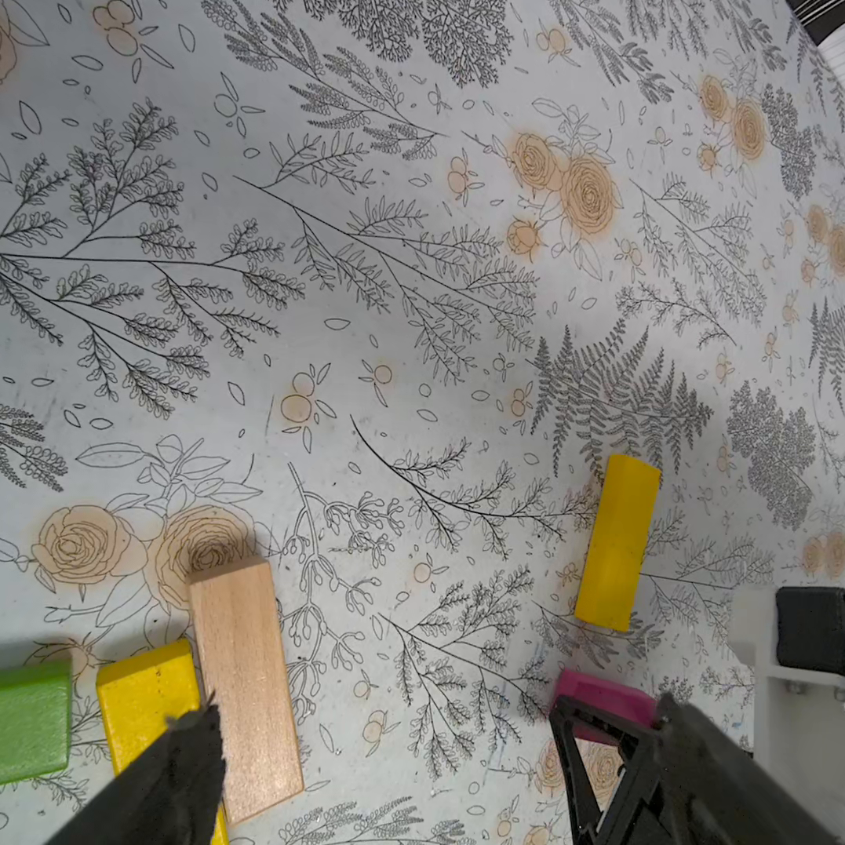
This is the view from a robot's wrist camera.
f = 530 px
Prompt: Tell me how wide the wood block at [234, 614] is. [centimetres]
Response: 2.7 centimetres wide.

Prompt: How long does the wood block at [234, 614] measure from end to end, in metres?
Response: It's about 0.093 metres long.

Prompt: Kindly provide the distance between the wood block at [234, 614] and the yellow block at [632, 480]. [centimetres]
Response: 22.0 centimetres or so.

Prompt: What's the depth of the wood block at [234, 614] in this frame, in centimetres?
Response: Approximately 20.0 centimetres.

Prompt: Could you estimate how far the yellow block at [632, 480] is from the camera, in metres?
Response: Roughly 0.303 metres.

